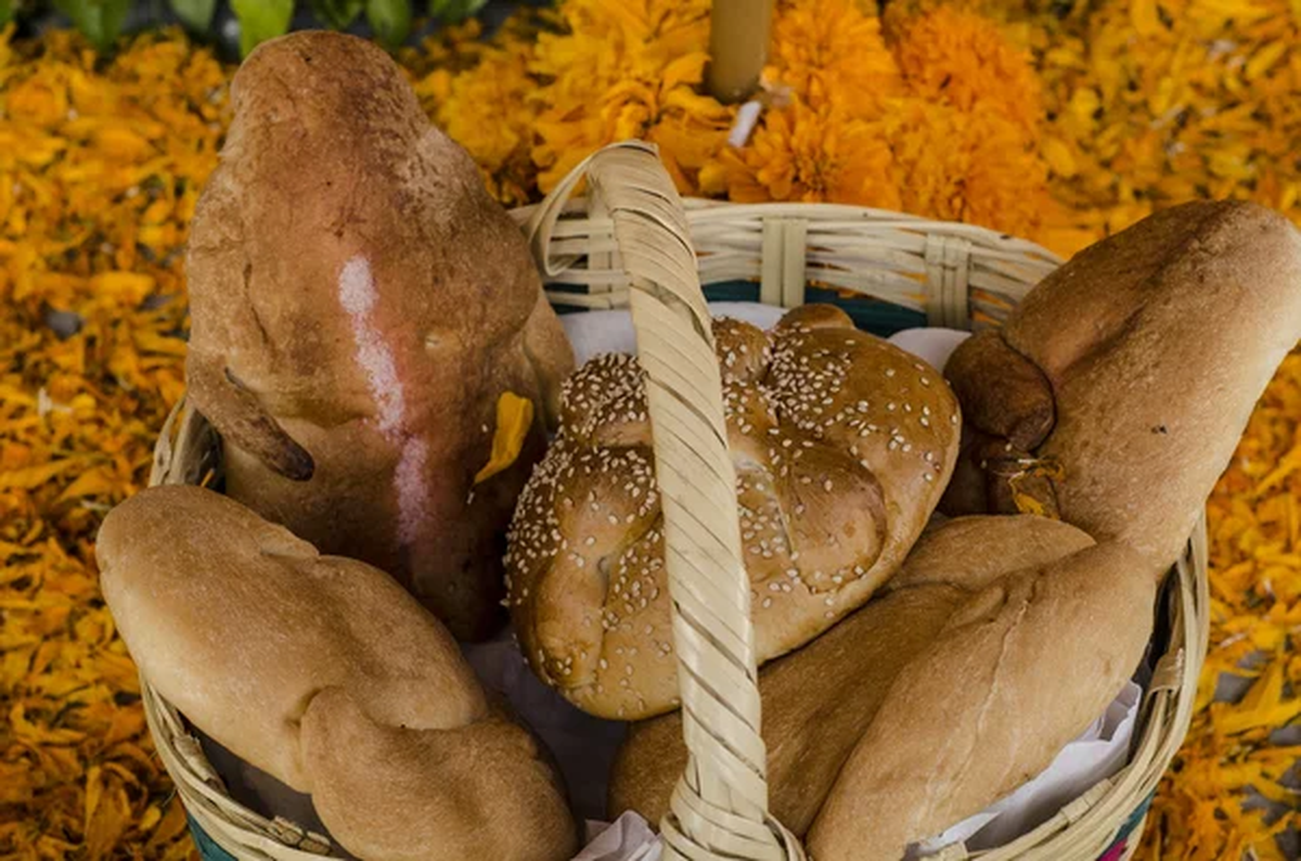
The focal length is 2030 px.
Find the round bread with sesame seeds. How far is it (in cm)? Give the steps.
Pixel: (796, 502)
Endpoints: (514, 627), (939, 380)
Size in the image = √((939 − 514)² + (627 − 380)²) = 492 px
Physical size ≈ 13.8 cm
Depth = focal length × physical size / size in the image = 2030 × 13.8 / 492 = 56.9 cm
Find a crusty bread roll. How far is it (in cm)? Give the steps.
Pixel: (369, 324)
Endpoints: (287, 37), (460, 636)
Size in the image = √((460 − 287)² + (636 − 37)²) = 623 px
Physical size ≈ 18.2 cm
Depth = focal length × physical size / size in the image = 2030 × 18.2 / 623 = 59.3 cm
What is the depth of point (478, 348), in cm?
61.2
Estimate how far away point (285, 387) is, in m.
0.59
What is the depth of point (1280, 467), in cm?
75.7
